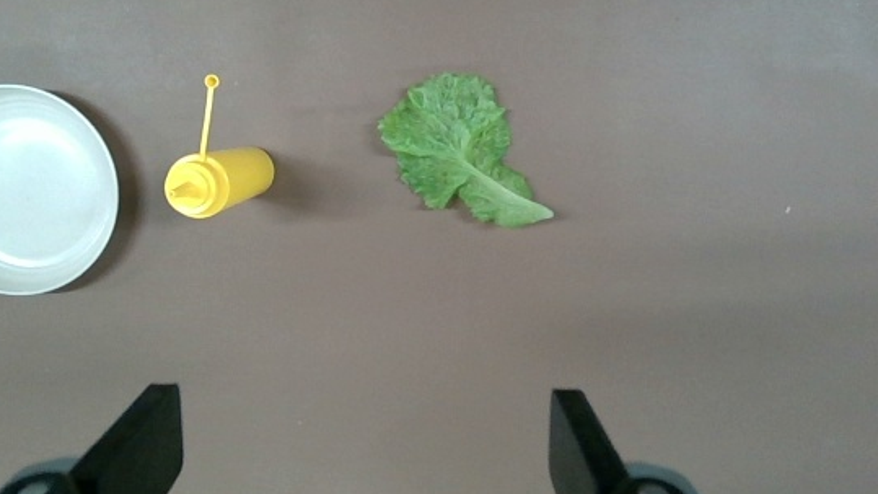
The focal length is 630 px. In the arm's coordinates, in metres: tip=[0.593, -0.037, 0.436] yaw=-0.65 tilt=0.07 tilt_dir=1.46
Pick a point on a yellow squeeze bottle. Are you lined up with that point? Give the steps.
Yellow squeeze bottle: at (220, 183)
Going straight down, the gripper lands at: (414, 211)
Offset right in the picture: about -0.138 m
Offset up in the picture: about 0.037 m
Picture right, in the arm's axes = (cos(yaw), sin(yaw)) = (cos(-0.65), sin(-0.65)) = (0.796, -0.605)
Picture up, in the arm's axes = (-sin(yaw), cos(yaw)) = (0.605, 0.796)
Move = offset right * picture right + offset up * picture up = -0.138 * (0.796, -0.605) + 0.037 * (0.605, 0.796) = (-0.087, 0.113) m
New position = tip + move = (0.593, -0.037) + (-0.087, 0.113) = (0.506, 0.076) m
Length of the move = sqrt((-0.087)^2 + 0.113^2) = 0.143 m
Lined up (within 0.02 m)? 0.143 >= 0.02, so no
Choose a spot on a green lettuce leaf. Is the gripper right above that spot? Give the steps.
Green lettuce leaf: at (456, 155)
Going straight down, the gripper lands at: (414, 211)
Offset right in the picture: about 0.039 m
Offset up in the picture: about 0.052 m
Picture right, in the arm's axes = (cos(yaw), sin(yaw)) = (cos(-0.65), sin(-0.65)) = (0.796, -0.605)
Picture up, in the arm's axes = (-sin(yaw), cos(yaw)) = (0.605, 0.796)
Move = offset right * picture right + offset up * picture up = 0.039 * (0.796, -0.605) + 0.052 * (0.605, 0.796) = (0.063, 0.018) m
New position = tip + move = (0.593, -0.037) + (0.063, 0.018) = (0.656, -0.019) m
Length of the move = sqrt(0.063^2 + 0.018^2) = 0.066 m
Lined up (within 0.02 m)? 0.066 >= 0.02, so no
